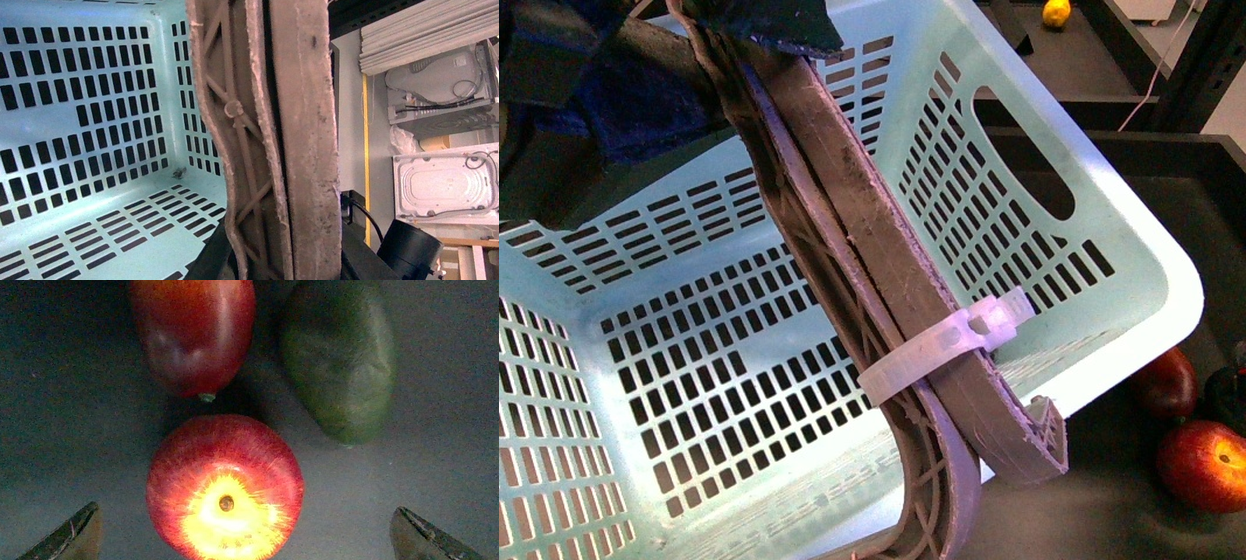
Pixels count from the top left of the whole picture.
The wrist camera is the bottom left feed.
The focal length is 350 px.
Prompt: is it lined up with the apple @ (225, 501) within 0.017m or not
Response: Nope

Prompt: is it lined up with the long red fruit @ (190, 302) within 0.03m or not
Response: Nope

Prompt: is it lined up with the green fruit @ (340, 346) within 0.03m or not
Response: Nope

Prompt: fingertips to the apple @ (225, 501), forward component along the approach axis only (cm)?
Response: 4.2cm

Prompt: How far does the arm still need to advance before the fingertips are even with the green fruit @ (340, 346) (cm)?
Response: 8.7cm

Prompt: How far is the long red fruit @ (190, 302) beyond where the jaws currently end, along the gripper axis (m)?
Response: 0.092m

